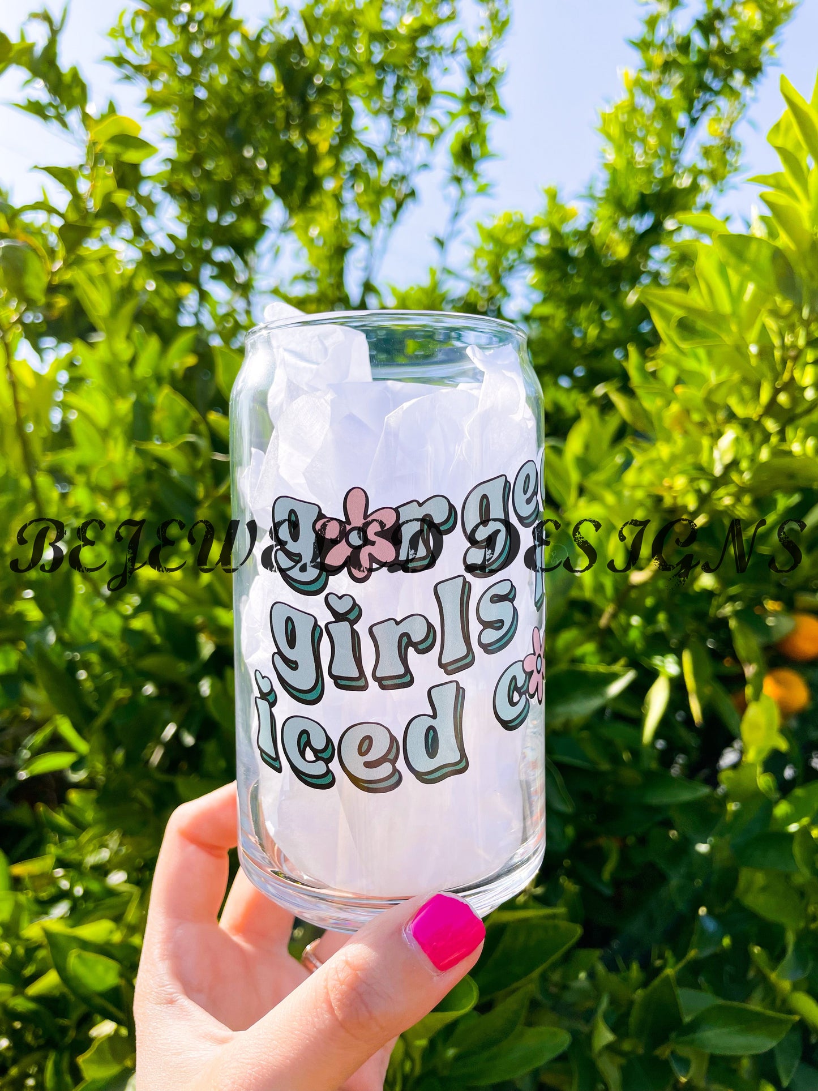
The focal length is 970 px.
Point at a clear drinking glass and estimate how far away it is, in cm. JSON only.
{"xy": [387, 612], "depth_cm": 20.2}
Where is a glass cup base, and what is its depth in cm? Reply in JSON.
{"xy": [370, 906], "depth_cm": 21.5}
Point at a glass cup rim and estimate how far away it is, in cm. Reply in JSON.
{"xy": [392, 319], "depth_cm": 22.5}
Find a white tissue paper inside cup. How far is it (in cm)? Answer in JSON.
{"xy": [393, 473], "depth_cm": 20.1}
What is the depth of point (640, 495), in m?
0.309
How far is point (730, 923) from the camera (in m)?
0.305
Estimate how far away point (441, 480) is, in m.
0.204
